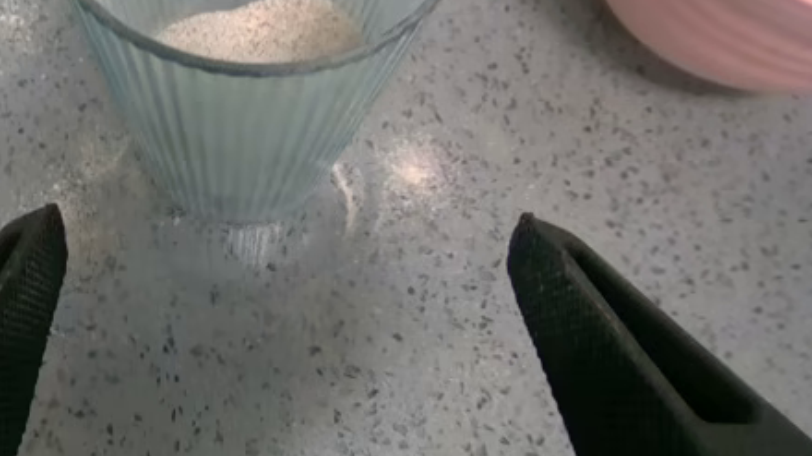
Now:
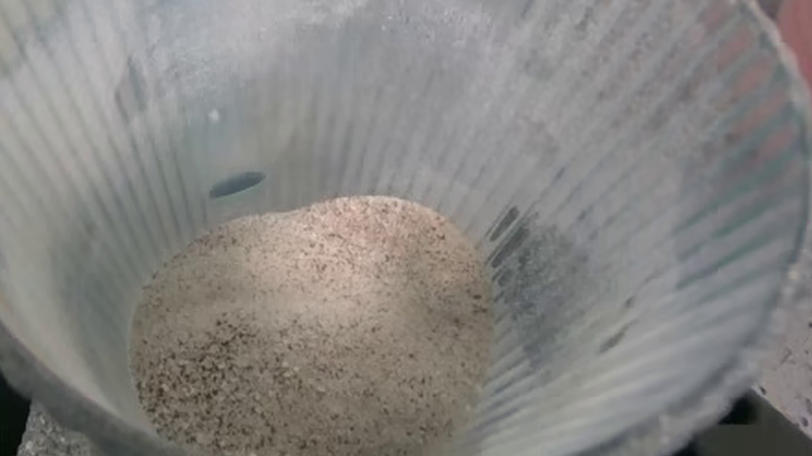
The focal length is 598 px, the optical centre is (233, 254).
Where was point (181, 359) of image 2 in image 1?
hidden
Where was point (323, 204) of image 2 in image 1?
[257, 2]
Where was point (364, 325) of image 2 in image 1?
hidden
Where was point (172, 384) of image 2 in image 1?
hidden
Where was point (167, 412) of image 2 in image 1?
hidden
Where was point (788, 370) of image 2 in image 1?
[572, 120]
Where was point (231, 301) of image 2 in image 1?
hidden
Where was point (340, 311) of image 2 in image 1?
hidden
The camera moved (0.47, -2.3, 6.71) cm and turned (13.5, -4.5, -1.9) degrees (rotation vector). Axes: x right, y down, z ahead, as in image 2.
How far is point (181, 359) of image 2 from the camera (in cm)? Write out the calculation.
Match in image 1: hidden, so can't triangulate
Depth by eye ≈ 14.6 cm
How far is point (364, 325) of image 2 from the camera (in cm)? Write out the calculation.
Match in image 1: hidden, so can't triangulate
Depth by eye ≈ 14.5 cm
